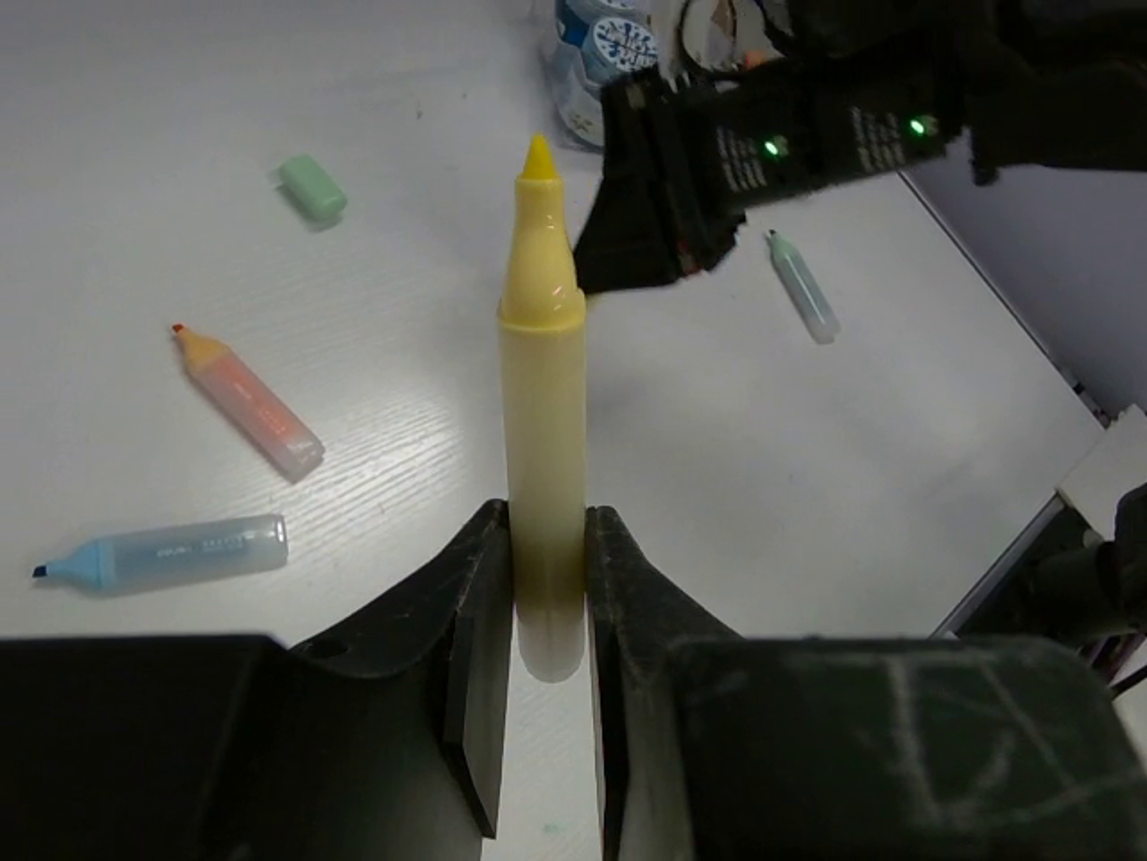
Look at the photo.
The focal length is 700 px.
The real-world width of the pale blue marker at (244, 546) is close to 2 centimetres.
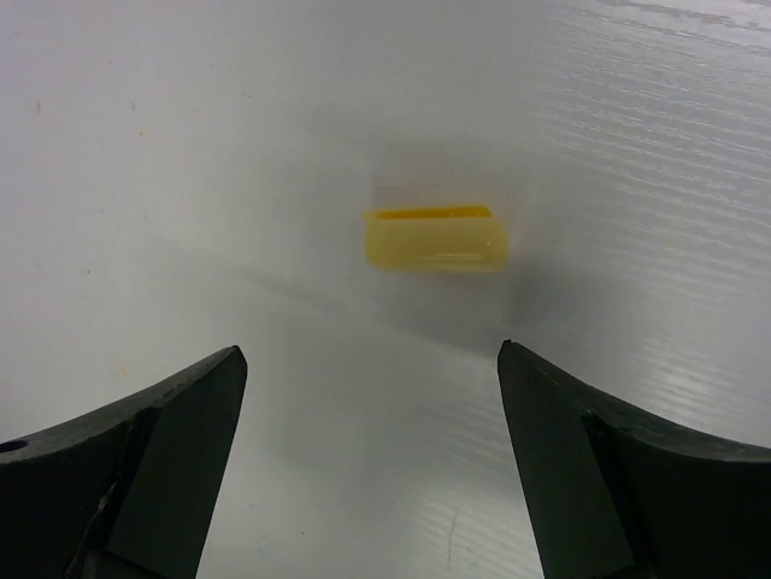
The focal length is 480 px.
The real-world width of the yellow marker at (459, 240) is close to 2 centimetres.
